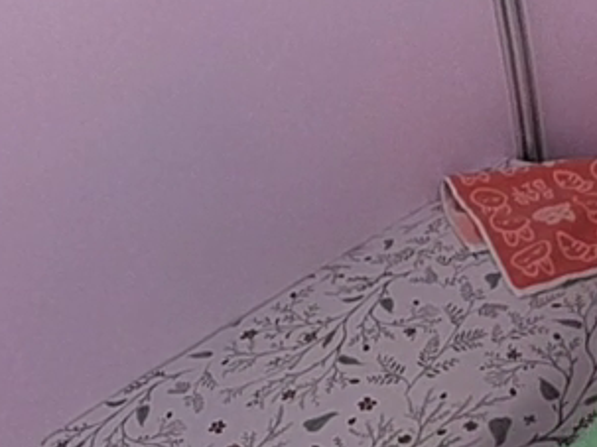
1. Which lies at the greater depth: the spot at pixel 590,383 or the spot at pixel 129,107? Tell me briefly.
The more distant is the spot at pixel 129,107.
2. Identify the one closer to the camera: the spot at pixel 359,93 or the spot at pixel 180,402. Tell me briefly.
the spot at pixel 180,402
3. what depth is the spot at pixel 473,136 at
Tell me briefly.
Estimated at 93.5 centimeters.
